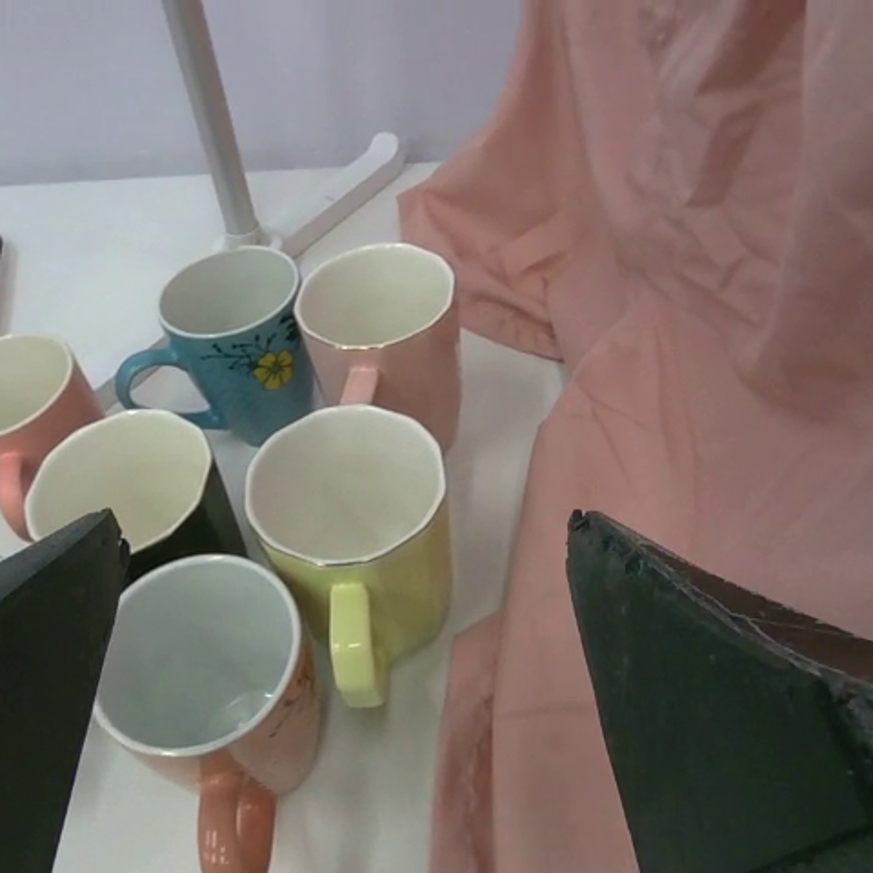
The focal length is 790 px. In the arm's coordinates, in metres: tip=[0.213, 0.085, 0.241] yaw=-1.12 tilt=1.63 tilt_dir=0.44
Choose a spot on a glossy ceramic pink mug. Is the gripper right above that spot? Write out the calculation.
Glossy ceramic pink mug: pixel (13, 399)
Where the gripper would land: (436, 847)
Offset right in the image ~ -0.219 m
Offset up in the image ~ 0.228 m
Image right, in the arm's axes = (cos(yaw), sin(yaw)) = (cos(-1.12), sin(-1.12)) = (0.436, -0.900)
Image up, in the arm's axes = (-sin(yaw), cos(yaw)) = (0.900, 0.436)
Move = offset right * image right + offset up * image up = -0.219 * (0.436, -0.900) + 0.228 * (0.900, 0.436) = (0.110, 0.297) m
Goal = tip + move = (0.213, 0.085) + (0.110, 0.297) = (0.323, 0.382) m
Distance to move = sqrt(0.110**2 + 0.297**2) = 0.317 m
Lined up (within 0.02 m)? 0.317 >= 0.02, so no
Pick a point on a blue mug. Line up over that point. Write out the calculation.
Blue mug: pixel (226, 301)
Where the gripper would land: (436, 847)
Offset right in the image ~ -0.097 m
Offset up in the image ~ 0.280 m
Image right, in the arm's axes = (cos(yaw), sin(yaw)) = (cos(-1.12), sin(-1.12)) = (0.436, -0.900)
Image up, in the arm's axes = (-sin(yaw), cos(yaw)) = (0.900, 0.436)
Move = offset right * image right + offset up * image up = -0.097 * (0.436, -0.900) + 0.280 * (0.900, 0.436) = (0.210, 0.209) m
Goal = tip + move = (0.213, 0.085) + (0.210, 0.209) = (0.423, 0.294) m
Distance to move = sqrt(0.210**2 + 0.209**2) = 0.296 m
Lined up before the move (within 0.02 m)? 0.296 >= 0.02, so no
